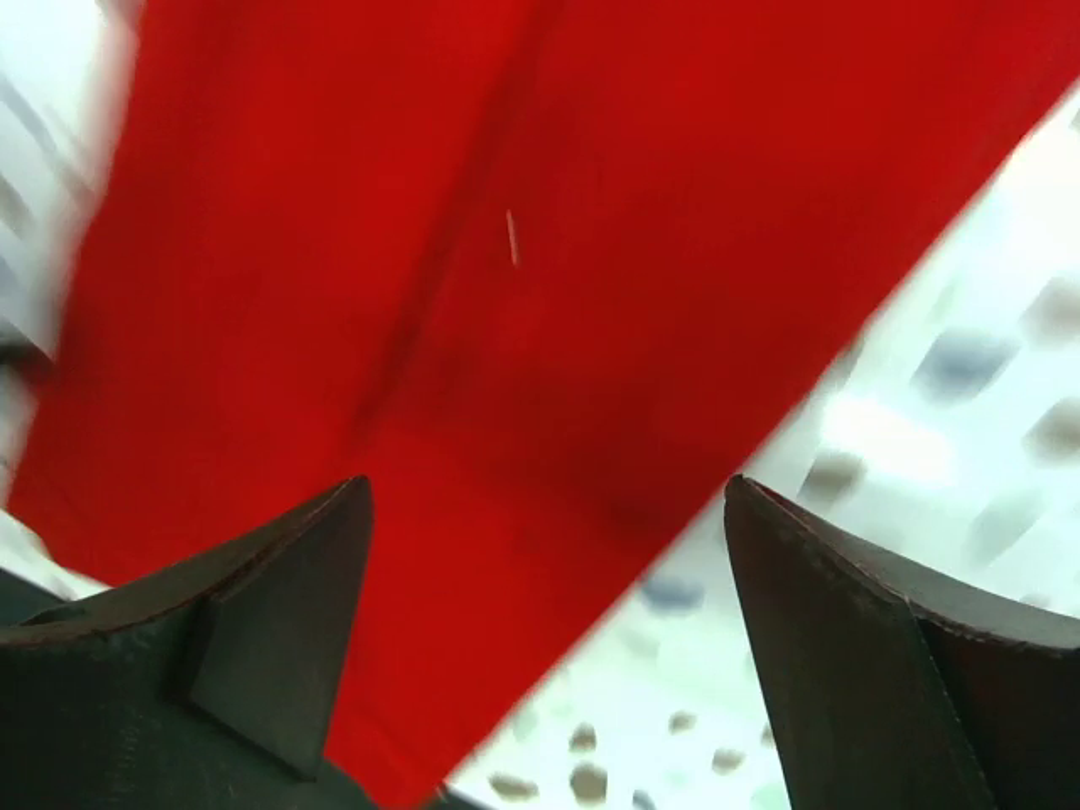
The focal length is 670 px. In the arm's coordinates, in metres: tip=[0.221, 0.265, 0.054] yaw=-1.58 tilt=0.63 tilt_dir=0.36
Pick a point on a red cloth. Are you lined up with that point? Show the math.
Red cloth: pixel (306, 311)
Where the gripper would land, going straight down: (588, 433)
Offset right in the image ≈ -0.086 m
Offset up in the image ≈ 0.032 m
Image right, in the arm's axes = (cos(yaw), sin(yaw)) = (cos(-1.58), sin(-1.58)) = (-0.009, -1.000)
Image up, in the arm's axes = (-sin(yaw), cos(yaw)) = (1.000, -0.009)
Move = offset right × image right + offset up × image up = -0.086 × (-0.009, -1.000) + 0.032 × (1.000, -0.009) = (0.033, 0.086) m
New position = tip + move = (0.221, 0.265) + (0.033, 0.086) = (0.254, 0.351) m
Distance to move = √(0.033² + 0.086²) = 0.092 m
Lined up (within 0.02 m)? 0.092 ≥ 0.02, so no
